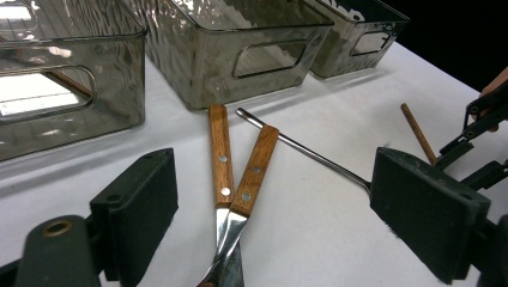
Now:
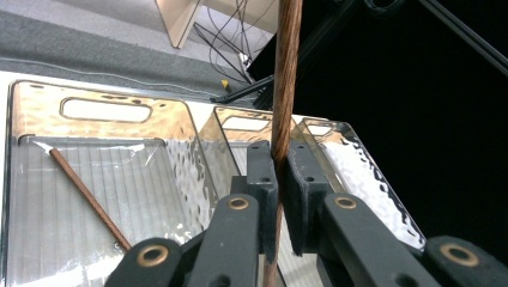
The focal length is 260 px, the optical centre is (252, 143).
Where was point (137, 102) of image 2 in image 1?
out of view
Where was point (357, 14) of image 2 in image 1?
out of view
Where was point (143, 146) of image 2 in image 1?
out of view
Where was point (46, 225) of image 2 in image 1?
out of view
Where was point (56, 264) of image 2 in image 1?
out of view
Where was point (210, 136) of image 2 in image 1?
out of view
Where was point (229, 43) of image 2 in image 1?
out of view
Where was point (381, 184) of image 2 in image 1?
out of view
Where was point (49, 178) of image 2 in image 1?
out of view
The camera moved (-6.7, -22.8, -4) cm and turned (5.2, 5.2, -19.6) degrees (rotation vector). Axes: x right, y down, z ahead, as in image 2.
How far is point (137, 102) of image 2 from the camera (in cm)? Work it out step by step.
Match in image 1: out of view, so can't triangulate
Depth ≈ 28.0 cm
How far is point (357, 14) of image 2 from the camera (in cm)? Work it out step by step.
Match in image 1: out of view, so can't triangulate
Depth ≈ 126.4 cm
